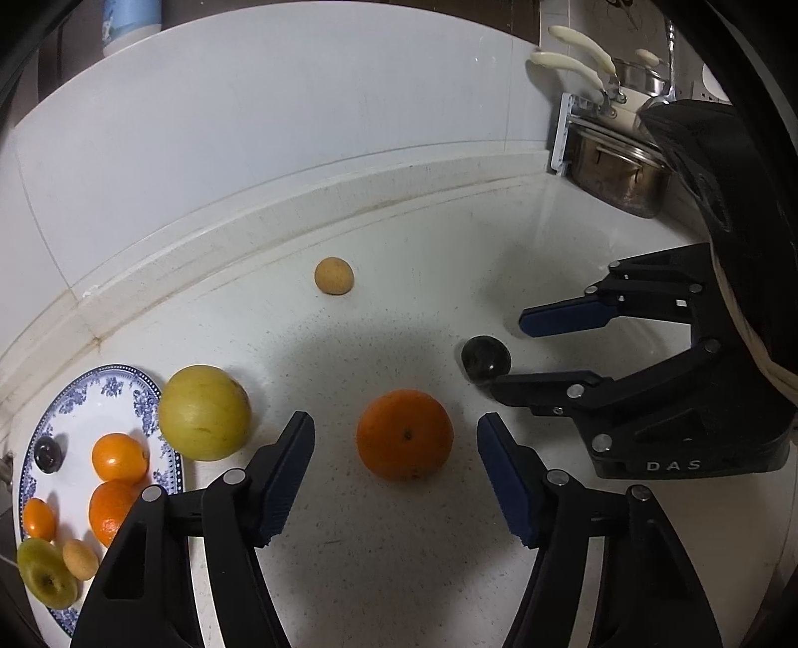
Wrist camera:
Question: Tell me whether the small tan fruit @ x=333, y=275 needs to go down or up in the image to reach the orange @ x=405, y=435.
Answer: down

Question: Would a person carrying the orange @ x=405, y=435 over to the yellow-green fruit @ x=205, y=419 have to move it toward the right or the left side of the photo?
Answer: left

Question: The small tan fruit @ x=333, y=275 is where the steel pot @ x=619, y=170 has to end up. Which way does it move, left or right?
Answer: left

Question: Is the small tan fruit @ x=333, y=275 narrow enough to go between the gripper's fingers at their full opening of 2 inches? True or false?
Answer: true

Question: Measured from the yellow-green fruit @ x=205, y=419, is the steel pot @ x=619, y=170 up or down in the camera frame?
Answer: up

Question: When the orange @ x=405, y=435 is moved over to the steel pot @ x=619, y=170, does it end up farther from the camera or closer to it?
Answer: farther

